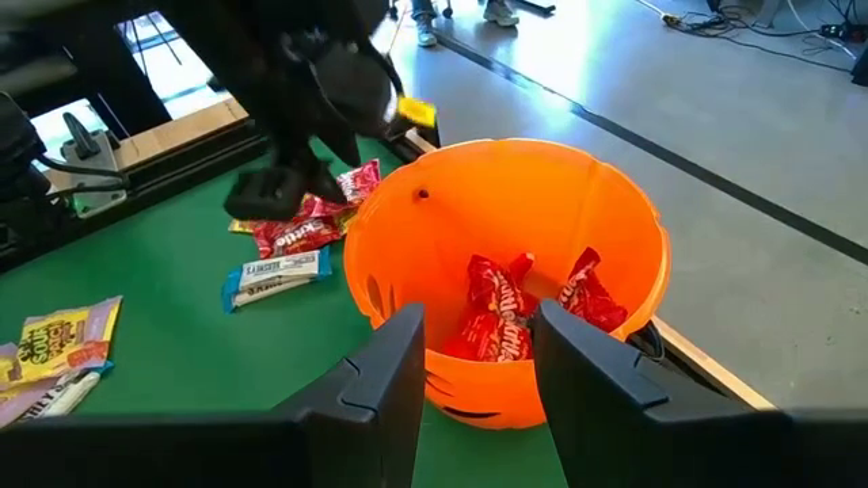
**How far forward until the jaws are level with the orange bucket at <495, 198>, in cm? Just the number.**
22.7

**To center the yellow packet at <64, 336> on the gripper's axis, what sideways and vertical motion is required, in cm? Just the number. Use signs: + is right and down.**
(-34.4, 15.6)

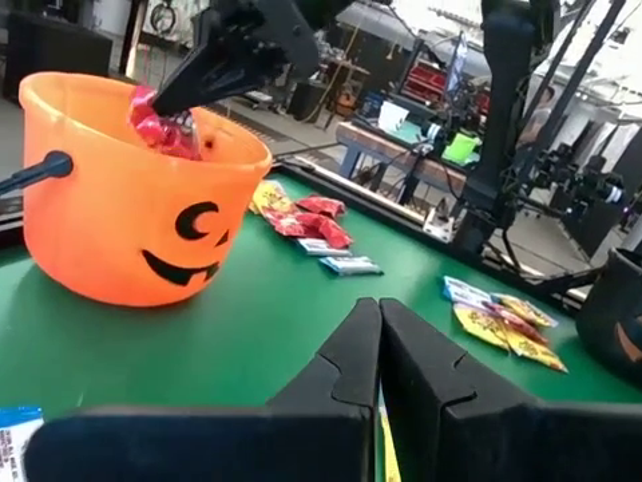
**How far forward until the jaws are level with the orange bucket at <133, 222>, in cm? Just the number.**
16.6

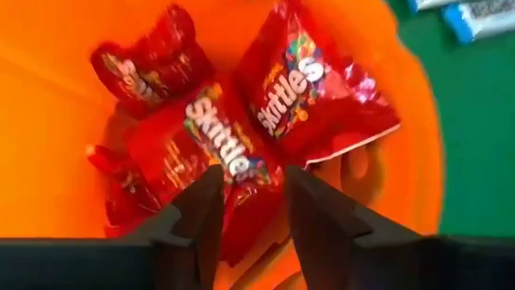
**How far forward until the jaws are level with the orange bucket at <30, 11>, in cm? Just the number.**
3.2

